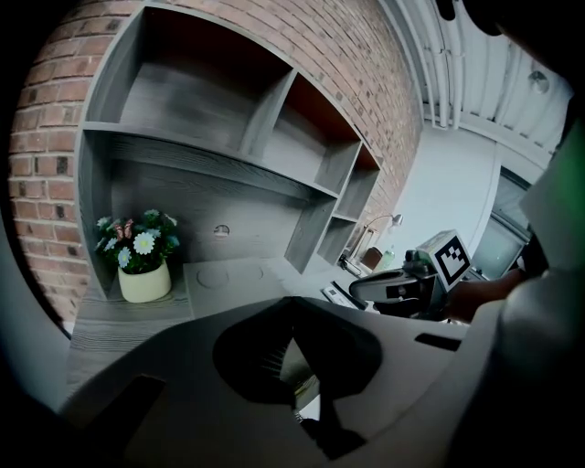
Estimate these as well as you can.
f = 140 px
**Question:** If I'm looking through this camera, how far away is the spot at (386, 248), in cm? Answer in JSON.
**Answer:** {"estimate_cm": 170.1}

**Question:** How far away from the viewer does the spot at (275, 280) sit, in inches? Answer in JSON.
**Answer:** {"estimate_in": 15.8}

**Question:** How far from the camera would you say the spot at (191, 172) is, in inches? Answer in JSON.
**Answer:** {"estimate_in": 11.0}

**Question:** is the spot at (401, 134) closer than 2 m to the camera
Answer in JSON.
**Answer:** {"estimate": true}

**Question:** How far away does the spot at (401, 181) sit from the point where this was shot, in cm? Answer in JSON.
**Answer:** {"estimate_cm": 134.2}

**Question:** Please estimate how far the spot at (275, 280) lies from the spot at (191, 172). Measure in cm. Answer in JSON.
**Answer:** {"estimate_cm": 37.2}

